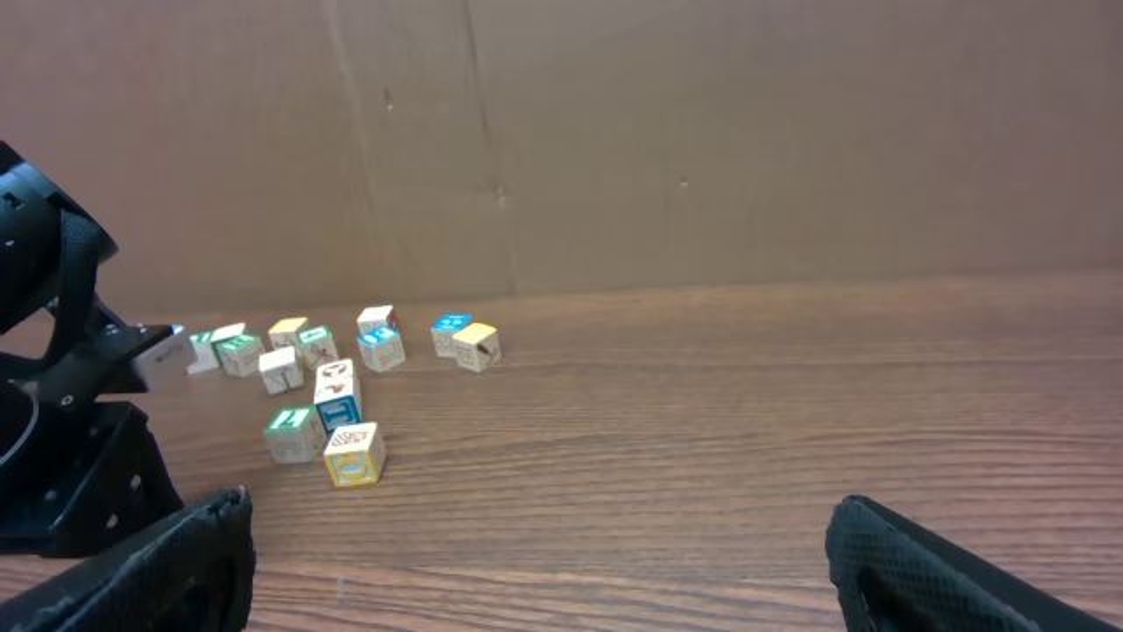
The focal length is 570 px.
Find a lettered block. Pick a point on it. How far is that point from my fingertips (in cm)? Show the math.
Where the fingertips would meet: pixel (554, 522), depth ≈ 9.5 cm
Lettered block: pixel (379, 343), depth ≈ 52.2 cm
Ahead = object depth - fingertip depth = 52.2 - 9.5 = 42.7 cm
Right of the fingertips ≈ -16.1 cm
Down from the fingertips ≈ -0.8 cm
Distance = √(ahead² + right² + down²) = √(42.7² + (-16.1)² + (-0.8)²) = 45.6 cm
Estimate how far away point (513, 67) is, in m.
0.549
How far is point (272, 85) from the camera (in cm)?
59.8
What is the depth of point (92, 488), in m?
0.263
